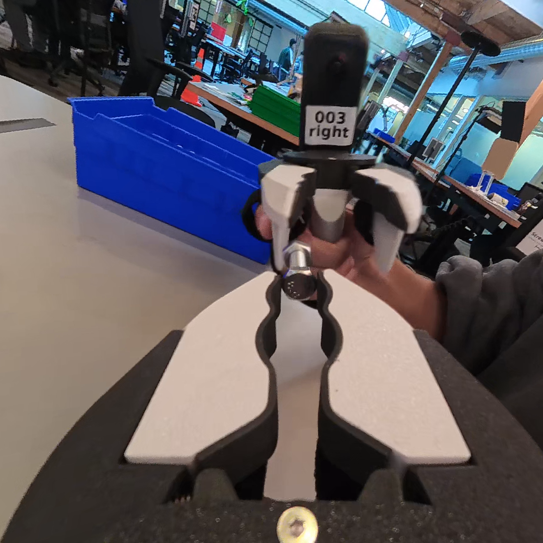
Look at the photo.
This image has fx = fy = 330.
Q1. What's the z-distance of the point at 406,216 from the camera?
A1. about 6.2 in

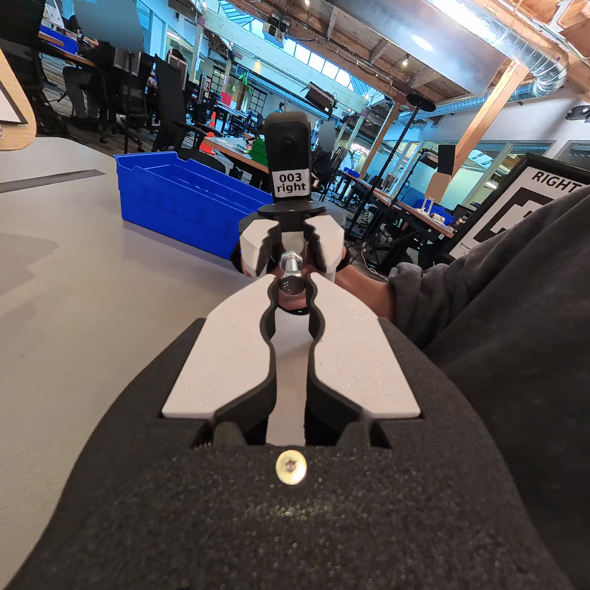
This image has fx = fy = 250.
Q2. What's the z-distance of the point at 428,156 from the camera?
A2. about 100.3 in

